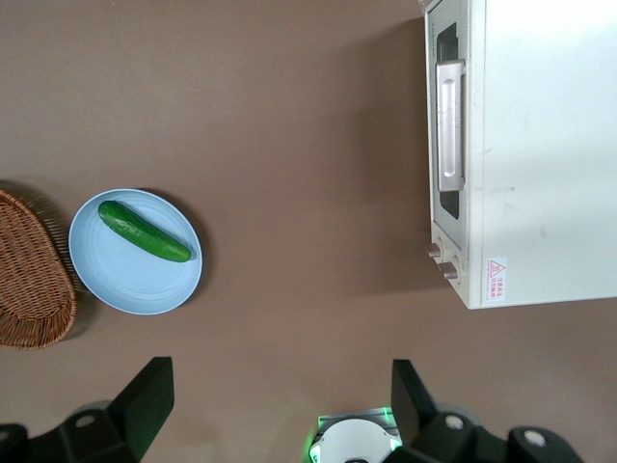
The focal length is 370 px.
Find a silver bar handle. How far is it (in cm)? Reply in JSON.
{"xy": [450, 71], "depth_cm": 37.0}
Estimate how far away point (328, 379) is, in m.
0.714
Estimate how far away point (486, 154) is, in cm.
37.7
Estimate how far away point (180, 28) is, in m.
0.531
